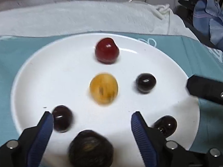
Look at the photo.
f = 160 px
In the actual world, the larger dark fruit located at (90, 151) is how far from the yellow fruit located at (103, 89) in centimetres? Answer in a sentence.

The yellow fruit located at (103, 89) lies at a distance from the larger dark fruit located at (90, 151) of about 8.2 centimetres.

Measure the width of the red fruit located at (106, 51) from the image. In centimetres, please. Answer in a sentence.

Side to side, the width of the red fruit located at (106, 51) is about 4.1 centimetres.

